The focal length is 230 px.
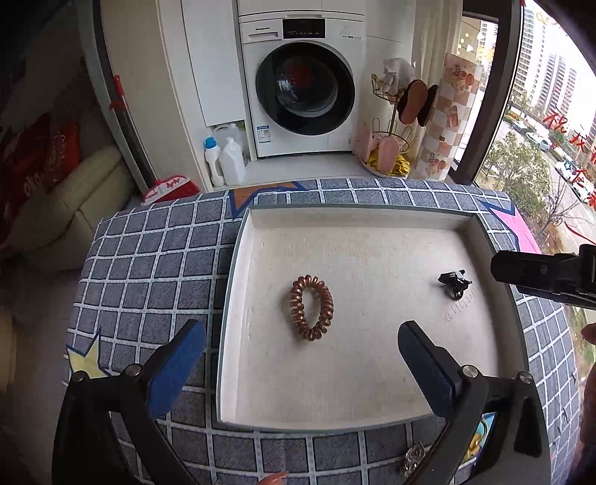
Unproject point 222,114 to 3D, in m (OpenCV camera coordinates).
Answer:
(-0.426, -0.766, 1.035)

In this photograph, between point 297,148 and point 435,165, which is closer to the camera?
point 435,165

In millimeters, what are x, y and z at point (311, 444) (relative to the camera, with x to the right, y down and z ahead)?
(9, 155, 141)

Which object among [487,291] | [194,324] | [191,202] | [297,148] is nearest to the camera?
[194,324]

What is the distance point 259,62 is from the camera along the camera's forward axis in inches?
31.41

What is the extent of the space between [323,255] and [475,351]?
7.77 inches

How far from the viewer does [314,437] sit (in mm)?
145

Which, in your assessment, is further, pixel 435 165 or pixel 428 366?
pixel 435 165

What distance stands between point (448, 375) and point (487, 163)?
1290 mm

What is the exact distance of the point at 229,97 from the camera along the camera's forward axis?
0.957 meters

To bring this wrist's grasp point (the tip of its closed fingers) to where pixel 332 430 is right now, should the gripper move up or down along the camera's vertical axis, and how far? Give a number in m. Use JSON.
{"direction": "down", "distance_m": 0.086}

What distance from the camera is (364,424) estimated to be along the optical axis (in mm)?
125

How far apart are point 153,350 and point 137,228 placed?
0.623 ft

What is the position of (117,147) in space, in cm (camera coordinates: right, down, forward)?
(-88.4, -51.6, 75.3)

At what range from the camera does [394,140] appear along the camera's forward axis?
3.248ft

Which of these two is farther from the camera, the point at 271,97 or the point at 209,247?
the point at 271,97

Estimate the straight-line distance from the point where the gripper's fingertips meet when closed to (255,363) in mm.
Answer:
86

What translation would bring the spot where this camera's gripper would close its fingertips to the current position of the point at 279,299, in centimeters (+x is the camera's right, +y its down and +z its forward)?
(-2.0, 0.7, 8.5)

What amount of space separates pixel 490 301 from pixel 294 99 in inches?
44.48

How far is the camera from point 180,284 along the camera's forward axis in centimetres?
23.0

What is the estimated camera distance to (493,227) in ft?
0.869

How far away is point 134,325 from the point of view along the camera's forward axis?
20.0cm

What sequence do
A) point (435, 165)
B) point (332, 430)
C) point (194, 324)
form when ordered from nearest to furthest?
point (194, 324)
point (332, 430)
point (435, 165)

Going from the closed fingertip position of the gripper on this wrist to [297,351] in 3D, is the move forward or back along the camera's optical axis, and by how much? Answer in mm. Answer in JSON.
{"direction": "forward", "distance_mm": 56}

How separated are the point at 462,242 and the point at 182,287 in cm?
34.7

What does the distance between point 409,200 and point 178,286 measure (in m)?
0.314

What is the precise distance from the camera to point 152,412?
5.0 centimetres
